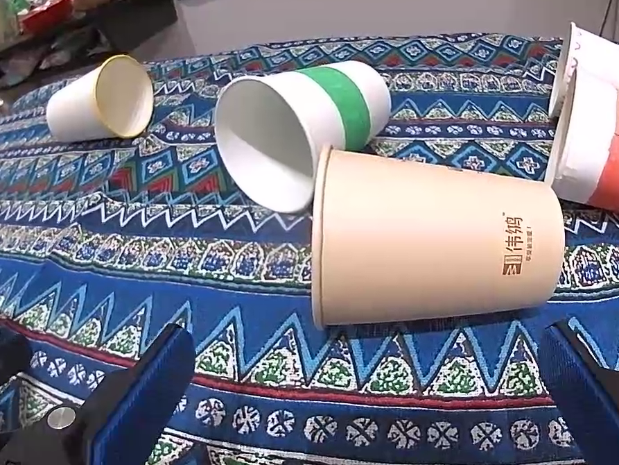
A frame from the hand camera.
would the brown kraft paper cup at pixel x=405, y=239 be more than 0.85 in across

Yes.

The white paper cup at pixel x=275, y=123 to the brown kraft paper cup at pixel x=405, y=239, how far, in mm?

About 149 mm apart.

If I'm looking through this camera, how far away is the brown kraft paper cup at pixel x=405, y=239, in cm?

13.2 cm, roughly.

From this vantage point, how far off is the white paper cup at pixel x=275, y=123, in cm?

Around 25.1 cm.

